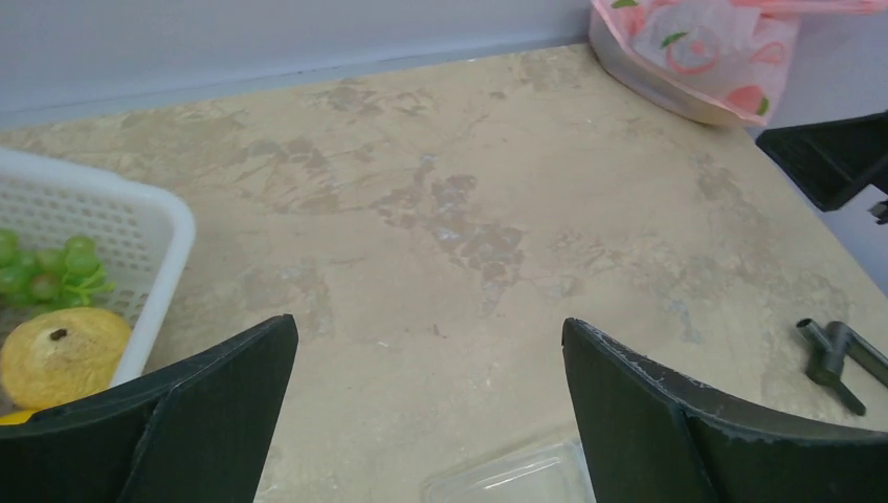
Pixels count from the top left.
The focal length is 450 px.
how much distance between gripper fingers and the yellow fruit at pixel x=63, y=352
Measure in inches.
10.3 inches

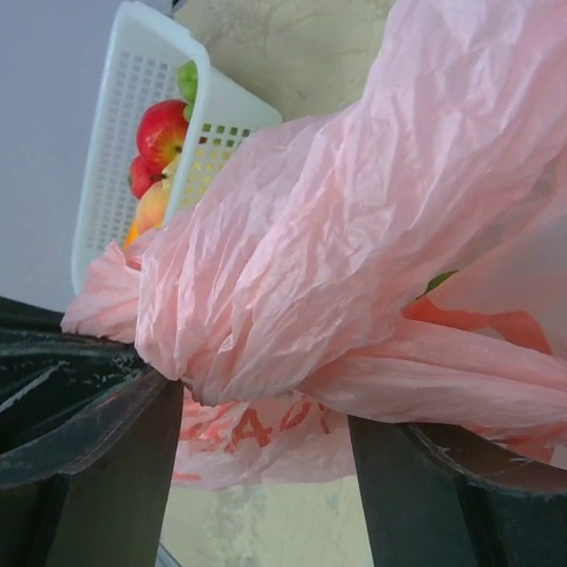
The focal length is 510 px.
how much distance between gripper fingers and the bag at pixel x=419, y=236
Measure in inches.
2.8 inches

